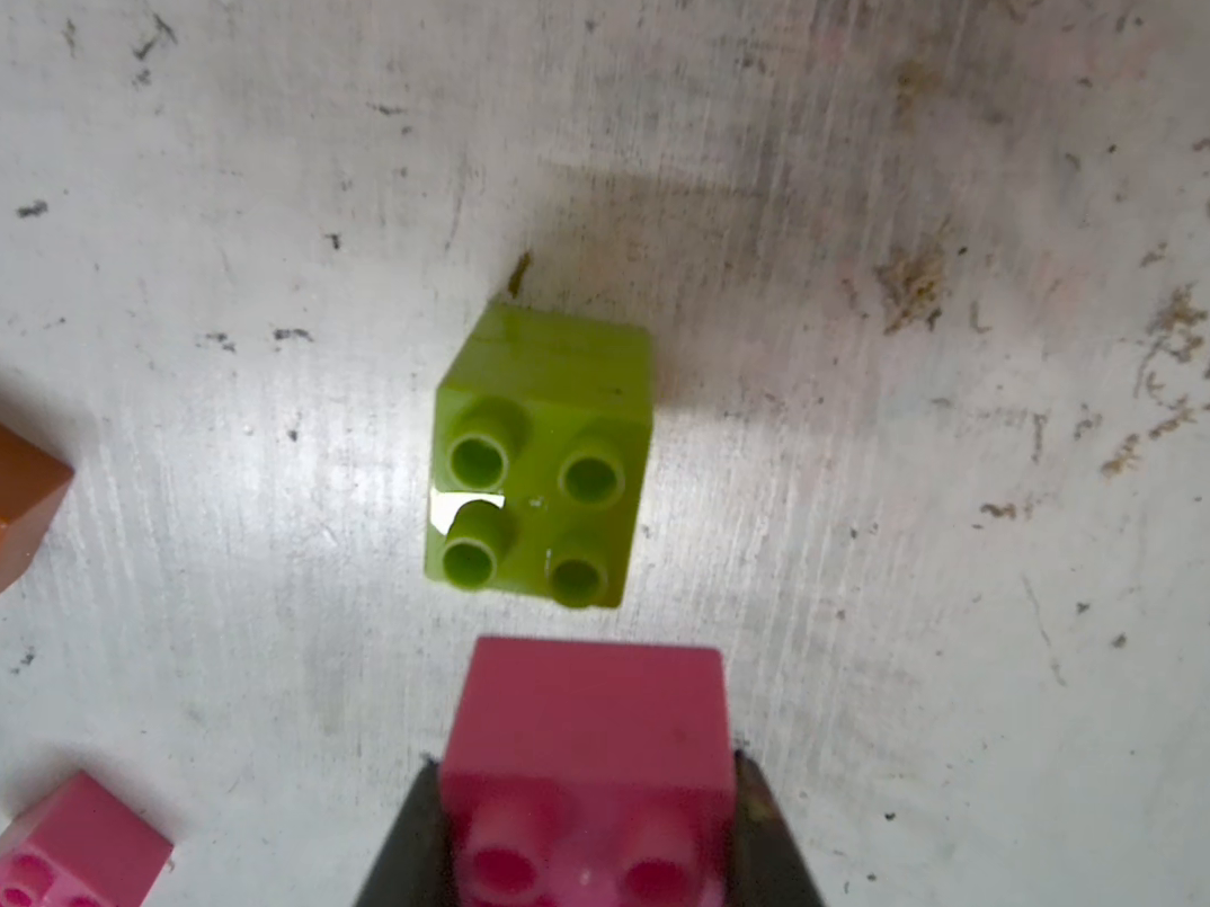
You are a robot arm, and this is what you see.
Grasp planning: width of the lime green brick @ (545, 447)? Give it in inches.

1.3 inches

Which is nearer to us in this shot, the pink brick @ (590, 714) or the lime green brick @ (545, 447)?
(A) the lime green brick
(B) the pink brick

(B) the pink brick

What's the span of the lime green brick @ (545, 447) along its longest direction?
(A) 8.8 inches
(B) 4.0 inches
(C) 1.8 inches

(C) 1.8 inches

Could you work out the distance between the pink brick @ (590, 714) and the lime green brick @ (545, 447)?
(A) 0.8 inches
(B) 2.5 inches
(C) 0.5 inches
(D) 1.4 inches

(D) 1.4 inches

